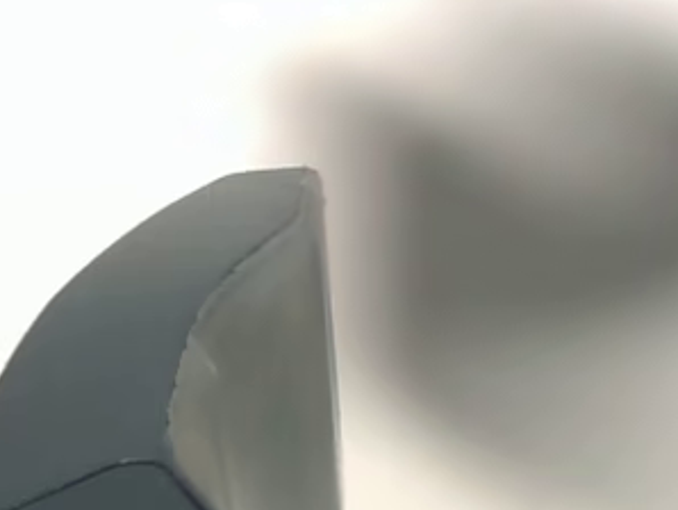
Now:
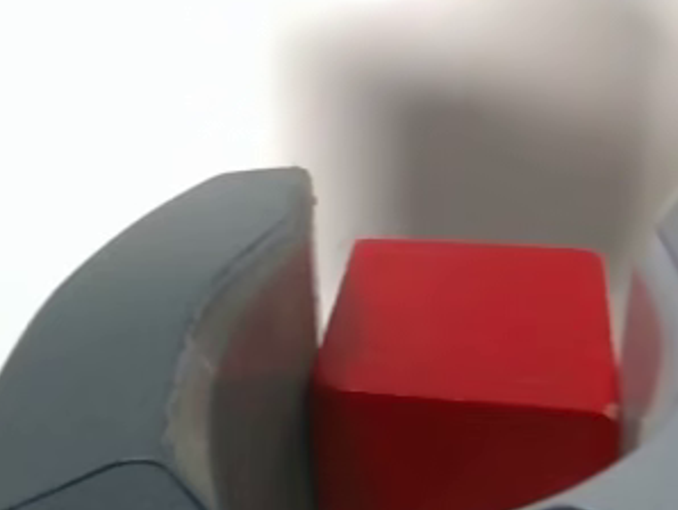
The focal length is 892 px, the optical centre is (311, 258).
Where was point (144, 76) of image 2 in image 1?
out of view
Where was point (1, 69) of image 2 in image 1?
out of view
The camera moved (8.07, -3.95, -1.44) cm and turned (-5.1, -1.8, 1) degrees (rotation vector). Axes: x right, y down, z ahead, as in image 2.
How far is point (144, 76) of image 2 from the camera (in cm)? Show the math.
Match in image 1: out of view, so can't triangulate
Depth by eye ≈ 21.3 cm
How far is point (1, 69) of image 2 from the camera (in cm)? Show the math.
Match in image 1: out of view, so can't triangulate
Depth by eye ≈ 22.0 cm
